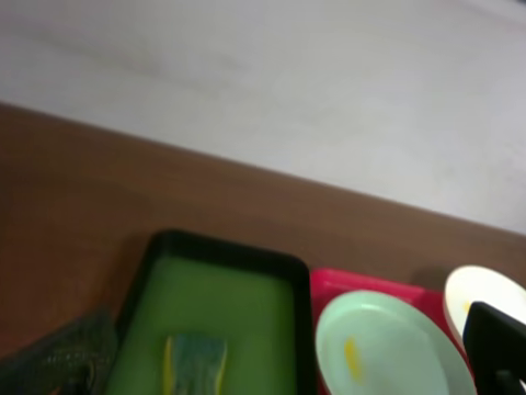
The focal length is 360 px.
fingertip centering move for the sponge at pixel (195, 350) = Left 0.087 metres and down 0.191 metres
required lateral move for the plate at pixel (387, 354) = Right
tool-frame up/down offset to the plate at pixel (387, 354) = Down 0.274 metres
gripper advance needed to reach the sponge at pixel (195, 350) = 0.155 metres
the plate at pixel (387, 354) camera depth = 0.413 metres
